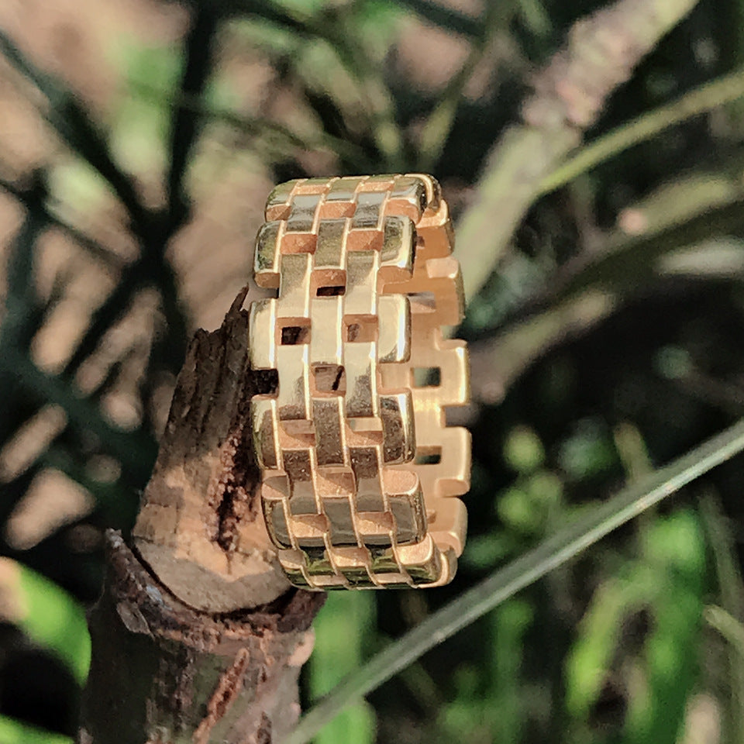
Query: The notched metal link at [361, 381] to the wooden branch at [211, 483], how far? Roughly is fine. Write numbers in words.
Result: one centimetre
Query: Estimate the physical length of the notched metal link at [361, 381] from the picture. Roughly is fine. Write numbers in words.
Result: two centimetres
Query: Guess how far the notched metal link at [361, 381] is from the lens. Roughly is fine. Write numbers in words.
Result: six centimetres
